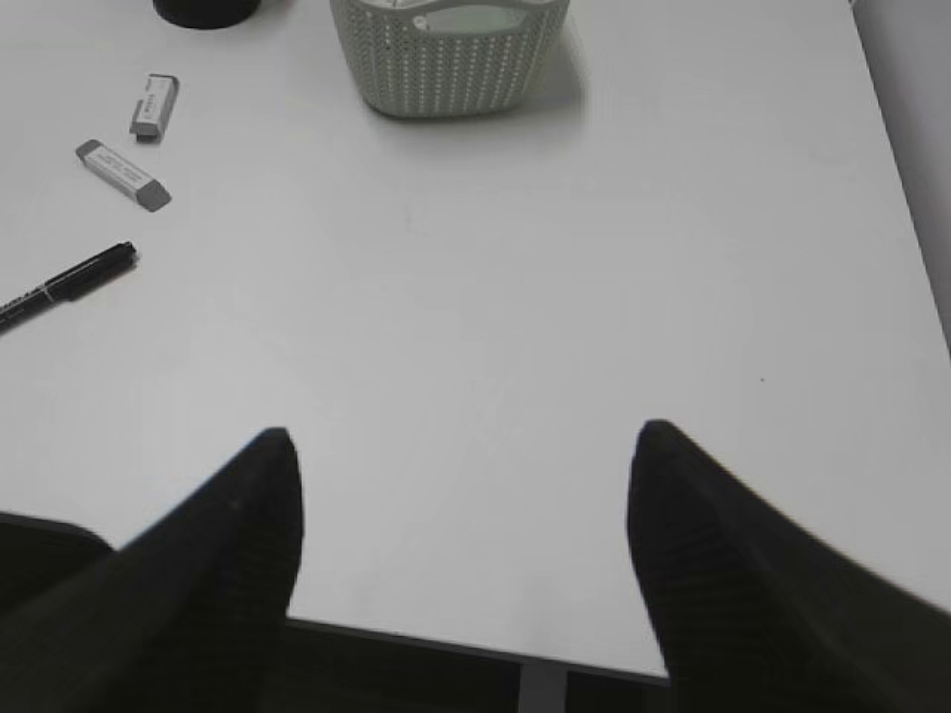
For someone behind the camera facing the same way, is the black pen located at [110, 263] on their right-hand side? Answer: no
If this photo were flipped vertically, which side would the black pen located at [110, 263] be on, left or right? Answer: left
